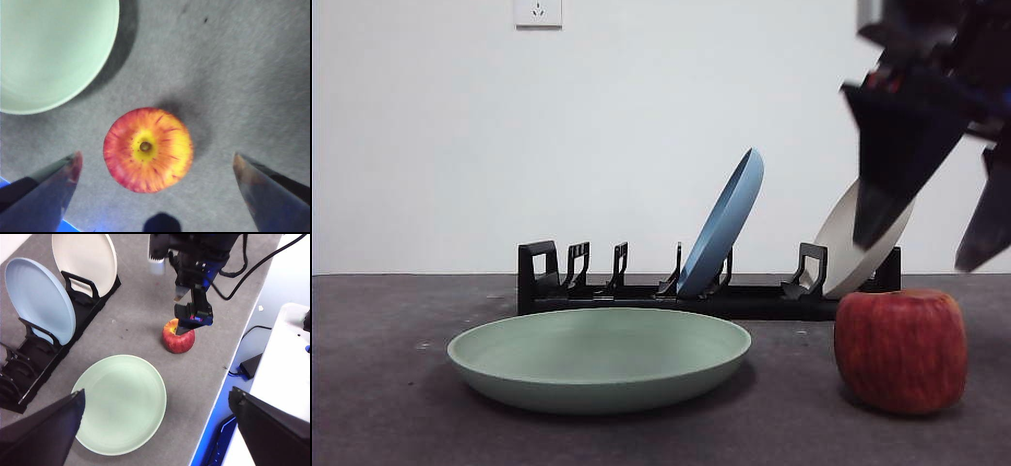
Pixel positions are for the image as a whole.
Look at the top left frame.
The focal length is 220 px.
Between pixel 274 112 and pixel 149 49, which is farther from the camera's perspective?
pixel 149 49

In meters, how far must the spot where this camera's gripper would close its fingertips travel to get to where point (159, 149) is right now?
0.02

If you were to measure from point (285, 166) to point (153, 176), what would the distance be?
0.13 meters

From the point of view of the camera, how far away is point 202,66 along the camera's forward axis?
0.723ft

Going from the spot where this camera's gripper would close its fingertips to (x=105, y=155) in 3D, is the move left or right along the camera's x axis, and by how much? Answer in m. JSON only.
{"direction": "left", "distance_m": 0.040}

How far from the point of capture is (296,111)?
20.5cm

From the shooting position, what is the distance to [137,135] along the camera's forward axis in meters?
0.16

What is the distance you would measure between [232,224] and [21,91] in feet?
0.87

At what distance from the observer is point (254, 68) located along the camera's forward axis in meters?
0.21

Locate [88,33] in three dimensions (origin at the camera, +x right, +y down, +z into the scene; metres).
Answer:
(-0.077, -0.090, 0.240)

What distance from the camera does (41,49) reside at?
0.818 feet

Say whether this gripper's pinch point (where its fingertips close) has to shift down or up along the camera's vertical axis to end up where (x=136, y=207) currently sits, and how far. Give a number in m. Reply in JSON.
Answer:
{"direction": "down", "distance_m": 0.068}

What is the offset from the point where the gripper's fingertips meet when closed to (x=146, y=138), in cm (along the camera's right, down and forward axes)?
(-1.0, -0.8, 3.0)

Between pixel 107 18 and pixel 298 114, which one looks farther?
pixel 107 18

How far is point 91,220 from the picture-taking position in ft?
0.75

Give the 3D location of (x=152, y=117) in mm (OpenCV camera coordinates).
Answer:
(-5, 2, 164)

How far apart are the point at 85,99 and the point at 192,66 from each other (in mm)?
120

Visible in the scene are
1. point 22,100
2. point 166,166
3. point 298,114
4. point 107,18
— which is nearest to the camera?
point 166,166

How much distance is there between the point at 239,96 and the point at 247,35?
0.200ft

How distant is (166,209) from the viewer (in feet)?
0.71

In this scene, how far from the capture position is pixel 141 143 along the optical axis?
16.3cm

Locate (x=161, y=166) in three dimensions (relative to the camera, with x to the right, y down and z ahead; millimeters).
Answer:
(2, 36, 155)

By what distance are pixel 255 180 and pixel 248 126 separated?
0.390ft

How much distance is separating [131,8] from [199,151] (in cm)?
16.7

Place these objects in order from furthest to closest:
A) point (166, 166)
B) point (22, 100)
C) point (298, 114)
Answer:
point (22, 100), point (298, 114), point (166, 166)

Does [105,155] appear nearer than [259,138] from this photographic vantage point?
Yes

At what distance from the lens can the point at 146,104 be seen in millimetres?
227
